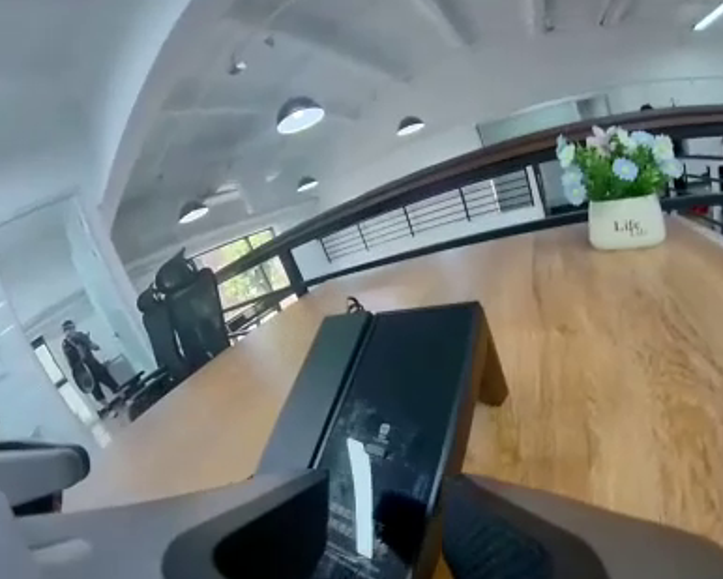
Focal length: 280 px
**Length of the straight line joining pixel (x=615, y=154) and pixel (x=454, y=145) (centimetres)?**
About 699.2 centimetres

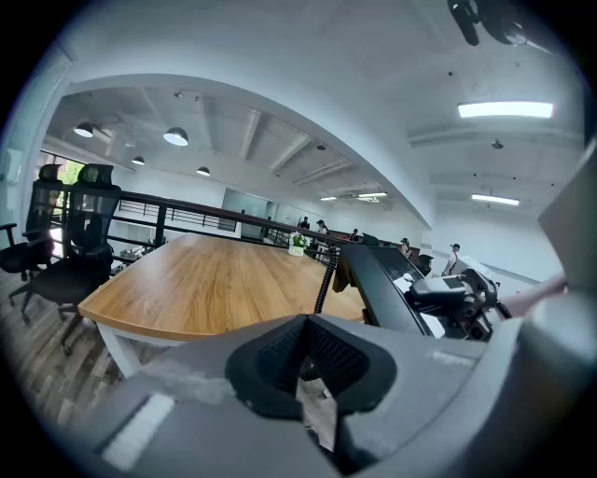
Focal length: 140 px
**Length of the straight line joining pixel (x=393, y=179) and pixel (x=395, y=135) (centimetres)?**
About 102.6 centimetres

